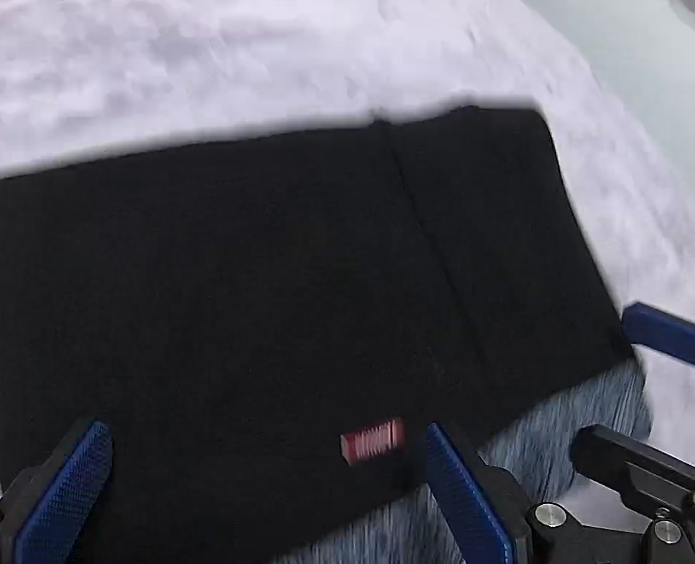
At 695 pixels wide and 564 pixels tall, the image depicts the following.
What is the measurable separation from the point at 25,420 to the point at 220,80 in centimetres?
25.1

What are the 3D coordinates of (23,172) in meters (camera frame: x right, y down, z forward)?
(-0.134, -0.049, 0.151)

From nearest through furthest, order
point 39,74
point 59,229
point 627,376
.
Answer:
point 59,229
point 627,376
point 39,74

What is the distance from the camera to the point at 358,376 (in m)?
0.159

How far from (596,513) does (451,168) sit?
0.212 meters

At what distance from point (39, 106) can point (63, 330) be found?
19.5 cm

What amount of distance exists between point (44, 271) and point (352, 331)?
4.53 inches

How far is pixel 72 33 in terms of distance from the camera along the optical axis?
0.260m

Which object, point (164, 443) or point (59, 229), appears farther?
point (59, 229)

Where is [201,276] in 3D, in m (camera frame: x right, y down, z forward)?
(-0.052, -0.002, 0.154)

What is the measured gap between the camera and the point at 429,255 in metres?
0.194

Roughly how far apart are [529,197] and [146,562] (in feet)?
0.782

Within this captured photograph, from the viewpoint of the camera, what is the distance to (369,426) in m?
0.151

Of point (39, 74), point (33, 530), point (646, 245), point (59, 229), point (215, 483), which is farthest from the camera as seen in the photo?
point (646, 245)

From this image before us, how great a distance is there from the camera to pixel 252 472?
129 millimetres

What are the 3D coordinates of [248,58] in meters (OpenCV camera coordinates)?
(-0.067, -0.167, 0.300)

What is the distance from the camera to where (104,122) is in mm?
235

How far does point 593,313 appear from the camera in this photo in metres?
0.209

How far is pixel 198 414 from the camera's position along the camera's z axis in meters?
0.132

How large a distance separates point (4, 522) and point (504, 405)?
0.170 m

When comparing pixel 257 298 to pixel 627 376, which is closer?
pixel 257 298

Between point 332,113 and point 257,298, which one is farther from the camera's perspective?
point 332,113

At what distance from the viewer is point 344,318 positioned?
0.548 ft
